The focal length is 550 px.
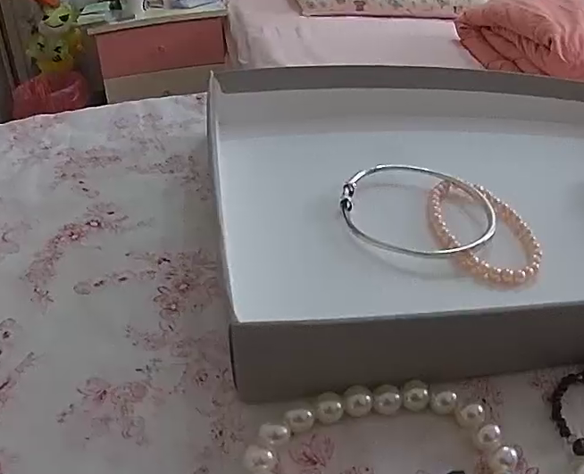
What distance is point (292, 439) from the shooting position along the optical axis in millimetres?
156

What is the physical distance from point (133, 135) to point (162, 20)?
5.171 feet

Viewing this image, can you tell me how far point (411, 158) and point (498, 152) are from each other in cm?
5.8

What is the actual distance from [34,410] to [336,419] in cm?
9.9

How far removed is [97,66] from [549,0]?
58.55 inches

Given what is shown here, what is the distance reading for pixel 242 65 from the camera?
4.979 ft

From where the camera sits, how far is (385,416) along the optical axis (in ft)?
0.533

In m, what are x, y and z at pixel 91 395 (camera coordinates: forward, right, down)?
(0.166, -0.066, 0.051)

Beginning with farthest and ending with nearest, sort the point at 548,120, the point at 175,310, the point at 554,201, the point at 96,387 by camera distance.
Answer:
the point at 548,120 → the point at 554,201 → the point at 175,310 → the point at 96,387

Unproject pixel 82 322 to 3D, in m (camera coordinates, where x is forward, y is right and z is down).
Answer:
(0.193, -0.078, 0.031)

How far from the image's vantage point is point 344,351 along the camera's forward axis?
0.505 ft

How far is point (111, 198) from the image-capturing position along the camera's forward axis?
0.264 m

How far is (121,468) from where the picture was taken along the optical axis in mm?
145

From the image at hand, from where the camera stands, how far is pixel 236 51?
5.275ft

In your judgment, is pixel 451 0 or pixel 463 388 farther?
pixel 451 0

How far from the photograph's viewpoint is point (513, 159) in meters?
0.299

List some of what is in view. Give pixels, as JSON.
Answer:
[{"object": "white pearl bracelet", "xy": [376, 460]}]

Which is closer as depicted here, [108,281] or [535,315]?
[535,315]
